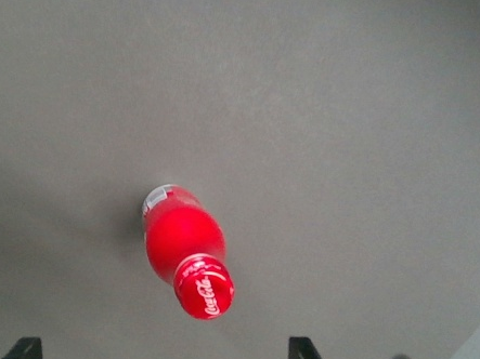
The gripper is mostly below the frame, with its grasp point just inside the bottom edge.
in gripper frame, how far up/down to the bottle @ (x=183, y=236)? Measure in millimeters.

Move the gripper 24 millimeters up.

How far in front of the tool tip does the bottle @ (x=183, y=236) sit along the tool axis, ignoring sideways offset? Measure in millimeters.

Around 81 millimeters to go.

